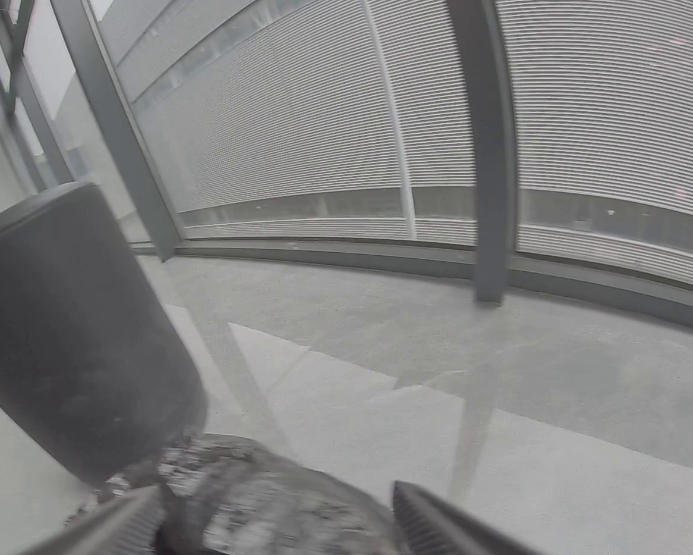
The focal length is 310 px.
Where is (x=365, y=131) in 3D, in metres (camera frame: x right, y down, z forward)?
(0.053, -0.337, 0.706)

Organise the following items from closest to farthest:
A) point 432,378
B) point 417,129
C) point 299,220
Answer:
point 432,378 → point 417,129 → point 299,220

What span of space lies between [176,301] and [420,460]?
34.52 inches

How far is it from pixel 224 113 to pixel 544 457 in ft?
3.58

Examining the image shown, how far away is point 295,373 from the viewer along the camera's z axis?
1.732 ft

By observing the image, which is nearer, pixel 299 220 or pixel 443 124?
pixel 443 124

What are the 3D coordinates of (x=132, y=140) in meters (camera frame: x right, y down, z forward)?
(-0.882, -0.639, 1.096)

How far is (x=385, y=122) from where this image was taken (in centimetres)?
67.2

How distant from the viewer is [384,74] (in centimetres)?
61.3

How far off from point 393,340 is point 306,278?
0.36 metres

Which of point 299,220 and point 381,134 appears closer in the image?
point 381,134

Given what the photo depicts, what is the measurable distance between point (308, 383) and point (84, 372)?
0.35 meters

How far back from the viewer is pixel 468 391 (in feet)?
1.41

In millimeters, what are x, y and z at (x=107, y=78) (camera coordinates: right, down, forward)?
(-935, -908, 958)

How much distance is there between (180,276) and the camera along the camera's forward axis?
3.589 feet

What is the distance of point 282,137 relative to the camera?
2.707ft

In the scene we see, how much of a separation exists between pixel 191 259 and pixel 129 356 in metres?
1.05

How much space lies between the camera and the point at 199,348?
65.0 centimetres

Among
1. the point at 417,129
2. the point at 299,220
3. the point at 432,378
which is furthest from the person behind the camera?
the point at 299,220

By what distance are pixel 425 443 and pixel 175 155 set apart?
4.169ft

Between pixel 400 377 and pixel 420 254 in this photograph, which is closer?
pixel 400 377

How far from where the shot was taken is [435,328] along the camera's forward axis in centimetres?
56.8

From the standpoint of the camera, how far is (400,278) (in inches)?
29.58
